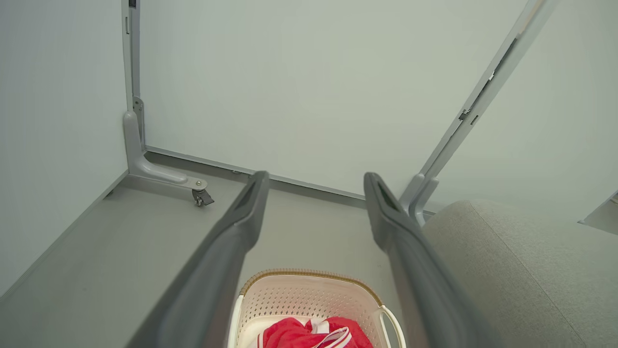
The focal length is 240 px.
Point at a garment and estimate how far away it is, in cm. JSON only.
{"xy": [335, 332], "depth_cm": 43.4}
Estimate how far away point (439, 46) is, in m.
0.646
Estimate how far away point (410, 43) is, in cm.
63.7
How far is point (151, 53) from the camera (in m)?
0.611
